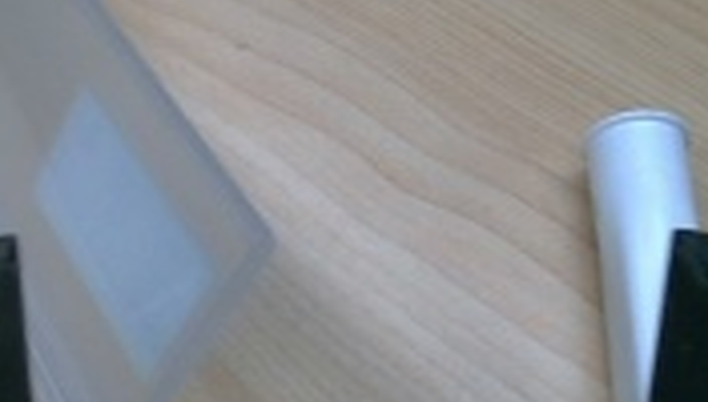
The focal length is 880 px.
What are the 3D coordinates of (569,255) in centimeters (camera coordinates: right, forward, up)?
(5.5, 23.4, -1.4)

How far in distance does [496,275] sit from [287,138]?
0.228 feet

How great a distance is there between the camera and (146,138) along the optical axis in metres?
0.168

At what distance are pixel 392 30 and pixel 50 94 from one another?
121 millimetres

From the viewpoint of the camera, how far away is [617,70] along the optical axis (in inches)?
10.73

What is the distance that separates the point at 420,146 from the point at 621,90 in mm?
64

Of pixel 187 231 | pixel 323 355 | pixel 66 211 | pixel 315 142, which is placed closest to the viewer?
pixel 187 231

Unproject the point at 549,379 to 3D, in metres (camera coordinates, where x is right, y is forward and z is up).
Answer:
(0.046, 0.213, -0.043)

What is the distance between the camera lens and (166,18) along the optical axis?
274mm

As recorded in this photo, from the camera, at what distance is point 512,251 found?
233 millimetres

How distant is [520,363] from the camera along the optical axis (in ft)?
0.706

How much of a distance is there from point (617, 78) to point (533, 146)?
0.127ft

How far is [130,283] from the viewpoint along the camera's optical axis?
0.171 metres

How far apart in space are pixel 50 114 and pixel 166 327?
0.061 m

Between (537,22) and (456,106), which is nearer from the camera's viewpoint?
(456,106)

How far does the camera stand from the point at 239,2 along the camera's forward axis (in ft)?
0.919

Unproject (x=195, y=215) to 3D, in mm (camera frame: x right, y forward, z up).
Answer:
(-29, 158, -3)

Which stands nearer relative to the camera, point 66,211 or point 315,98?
point 66,211

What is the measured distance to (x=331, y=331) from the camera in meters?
0.216

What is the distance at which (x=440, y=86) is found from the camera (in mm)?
264

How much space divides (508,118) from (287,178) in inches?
2.65

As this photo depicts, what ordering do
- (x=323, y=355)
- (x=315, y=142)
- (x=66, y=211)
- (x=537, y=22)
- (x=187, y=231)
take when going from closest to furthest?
(x=187, y=231) → (x=66, y=211) → (x=323, y=355) → (x=315, y=142) → (x=537, y=22)

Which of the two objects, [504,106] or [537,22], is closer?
[504,106]
